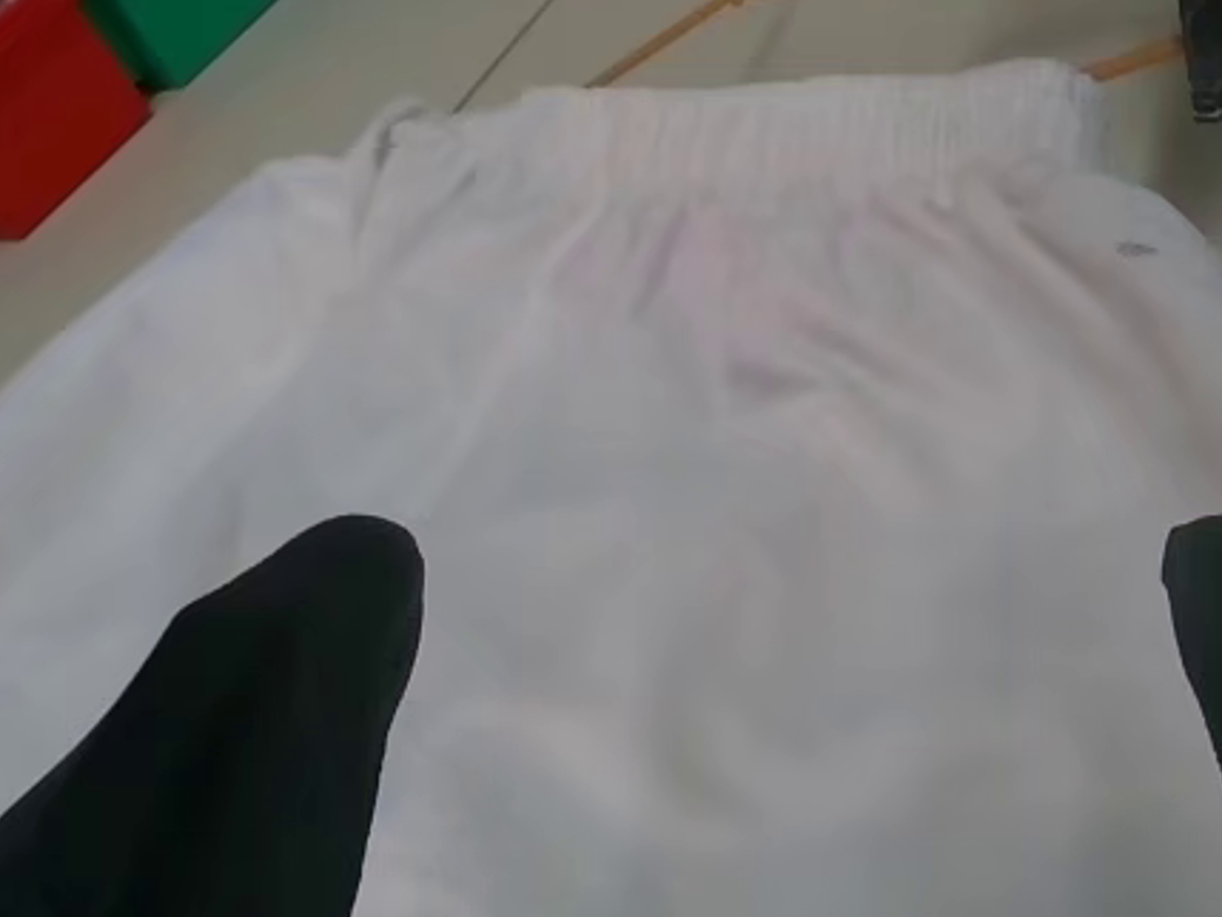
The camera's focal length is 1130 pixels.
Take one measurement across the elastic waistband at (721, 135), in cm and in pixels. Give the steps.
Real size ~ 19.5 cm
Edge pixels: (486, 150), (1103, 111)
Size in the image = sqrt((1103 - 486)**2 + (150 - 111)**2) = 618 px
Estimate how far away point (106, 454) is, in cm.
33.1
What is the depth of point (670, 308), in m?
0.304
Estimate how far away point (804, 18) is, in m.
0.414
